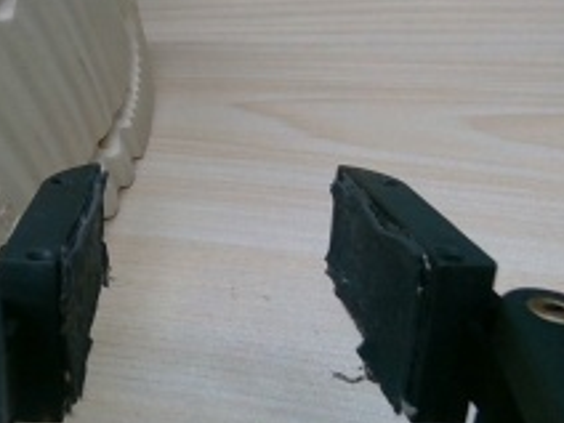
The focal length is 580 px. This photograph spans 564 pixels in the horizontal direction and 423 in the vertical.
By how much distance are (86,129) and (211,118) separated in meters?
0.066

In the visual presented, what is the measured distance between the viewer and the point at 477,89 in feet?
0.787

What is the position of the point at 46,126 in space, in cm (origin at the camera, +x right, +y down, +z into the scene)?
(-6.5, -2.4, 15.2)

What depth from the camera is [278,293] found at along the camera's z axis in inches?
7.05

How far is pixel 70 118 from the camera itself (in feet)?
0.536

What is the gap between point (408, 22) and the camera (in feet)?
0.888

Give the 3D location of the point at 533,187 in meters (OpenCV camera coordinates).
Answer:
(0.080, -0.008, 0.207)

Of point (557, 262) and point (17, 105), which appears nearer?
point (17, 105)

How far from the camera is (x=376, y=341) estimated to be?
0.087 m

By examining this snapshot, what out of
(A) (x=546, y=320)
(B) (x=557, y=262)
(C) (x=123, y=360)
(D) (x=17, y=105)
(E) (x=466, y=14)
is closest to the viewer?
(A) (x=546, y=320)

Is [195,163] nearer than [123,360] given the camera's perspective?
No

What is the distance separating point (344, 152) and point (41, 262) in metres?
0.161

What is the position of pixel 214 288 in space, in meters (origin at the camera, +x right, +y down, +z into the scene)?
(-0.021, 0.024, 0.180)

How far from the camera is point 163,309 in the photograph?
0.175m

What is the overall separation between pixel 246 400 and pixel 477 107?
0.468ft

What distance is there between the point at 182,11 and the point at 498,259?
187 mm

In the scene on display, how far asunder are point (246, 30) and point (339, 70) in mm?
53

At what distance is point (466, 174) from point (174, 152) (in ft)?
0.338

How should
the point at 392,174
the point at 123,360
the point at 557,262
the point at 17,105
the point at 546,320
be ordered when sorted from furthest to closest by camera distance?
1. the point at 392,174
2. the point at 557,262
3. the point at 123,360
4. the point at 17,105
5. the point at 546,320

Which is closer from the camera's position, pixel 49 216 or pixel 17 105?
pixel 49 216

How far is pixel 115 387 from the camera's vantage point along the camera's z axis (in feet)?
0.522

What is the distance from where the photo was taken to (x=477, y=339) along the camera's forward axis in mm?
76

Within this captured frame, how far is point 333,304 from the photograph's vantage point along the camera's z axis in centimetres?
17.7
